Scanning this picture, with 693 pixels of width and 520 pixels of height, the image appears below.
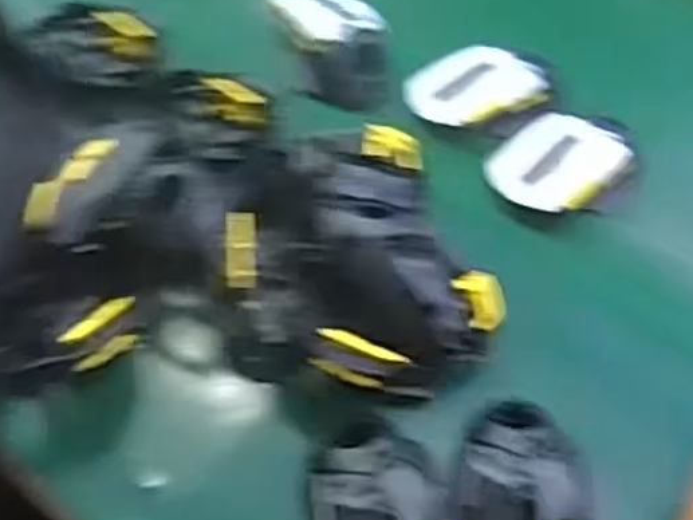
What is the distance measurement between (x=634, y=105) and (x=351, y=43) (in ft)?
1.797

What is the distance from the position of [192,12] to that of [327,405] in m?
0.367

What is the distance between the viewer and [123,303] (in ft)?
1.745

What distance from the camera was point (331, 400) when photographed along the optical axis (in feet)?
1.745

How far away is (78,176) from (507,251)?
274 millimetres

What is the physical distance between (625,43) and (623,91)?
0.056 m

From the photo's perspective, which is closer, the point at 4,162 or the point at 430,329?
the point at 430,329

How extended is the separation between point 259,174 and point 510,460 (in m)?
0.222

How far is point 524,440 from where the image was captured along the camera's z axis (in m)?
0.493

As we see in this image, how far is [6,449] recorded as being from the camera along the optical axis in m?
0.498

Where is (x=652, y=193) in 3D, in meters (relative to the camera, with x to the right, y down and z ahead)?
(0.362, -0.079, 1.127)

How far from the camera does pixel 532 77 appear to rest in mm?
664

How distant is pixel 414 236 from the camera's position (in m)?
0.540

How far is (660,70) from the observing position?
1.067 metres

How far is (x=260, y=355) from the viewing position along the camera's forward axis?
0.542 meters

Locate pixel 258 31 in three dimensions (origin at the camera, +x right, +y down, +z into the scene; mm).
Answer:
(-70, -181, 760)

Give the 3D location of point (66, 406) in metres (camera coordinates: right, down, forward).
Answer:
(-0.152, 0.080, 0.524)

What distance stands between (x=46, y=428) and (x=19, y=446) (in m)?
0.017

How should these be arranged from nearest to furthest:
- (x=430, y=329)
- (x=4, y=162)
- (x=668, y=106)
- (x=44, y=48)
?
(x=430, y=329)
(x=4, y=162)
(x=44, y=48)
(x=668, y=106)

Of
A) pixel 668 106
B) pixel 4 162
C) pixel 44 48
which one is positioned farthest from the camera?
pixel 668 106

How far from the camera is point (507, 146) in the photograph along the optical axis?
0.630 m

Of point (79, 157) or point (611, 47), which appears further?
point (611, 47)

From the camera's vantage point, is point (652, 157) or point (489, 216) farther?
point (652, 157)
